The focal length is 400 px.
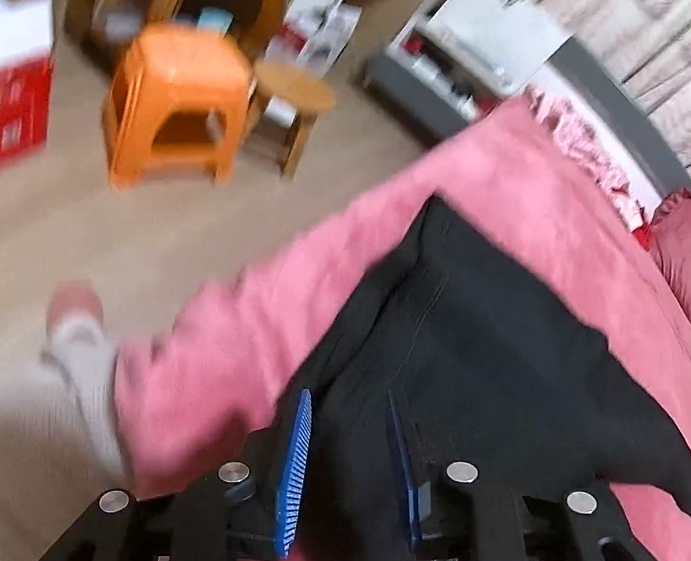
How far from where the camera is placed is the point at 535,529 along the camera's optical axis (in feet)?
0.20

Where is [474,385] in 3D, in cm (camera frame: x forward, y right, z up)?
(25.9, 8.9, -7.2)

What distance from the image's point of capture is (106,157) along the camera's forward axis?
0.71 metres

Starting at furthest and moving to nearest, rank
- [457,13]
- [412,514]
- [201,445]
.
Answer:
[457,13]
[201,445]
[412,514]

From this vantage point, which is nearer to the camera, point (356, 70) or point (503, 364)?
point (503, 364)

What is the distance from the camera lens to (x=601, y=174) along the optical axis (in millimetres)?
1231

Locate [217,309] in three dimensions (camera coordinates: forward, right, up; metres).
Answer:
(0.202, -0.068, -0.015)

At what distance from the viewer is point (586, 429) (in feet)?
0.94

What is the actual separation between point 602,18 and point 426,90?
87.6 cm

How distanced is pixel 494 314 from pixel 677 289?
162.7cm

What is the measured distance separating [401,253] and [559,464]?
20.9cm

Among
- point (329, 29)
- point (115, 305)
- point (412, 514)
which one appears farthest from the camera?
point (329, 29)

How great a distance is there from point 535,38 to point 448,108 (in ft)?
1.75

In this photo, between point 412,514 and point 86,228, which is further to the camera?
point 86,228

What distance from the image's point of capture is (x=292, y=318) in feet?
0.75

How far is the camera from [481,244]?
0.35 metres

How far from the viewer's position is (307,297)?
24.4cm

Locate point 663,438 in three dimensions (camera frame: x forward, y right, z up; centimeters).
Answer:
(34.0, 39.0, -18.9)

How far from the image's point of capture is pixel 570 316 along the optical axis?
0.36 meters

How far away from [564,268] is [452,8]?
1467 millimetres

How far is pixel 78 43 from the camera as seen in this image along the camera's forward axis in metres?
0.83

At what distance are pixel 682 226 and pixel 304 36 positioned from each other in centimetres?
163.5

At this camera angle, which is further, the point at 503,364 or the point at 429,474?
the point at 503,364
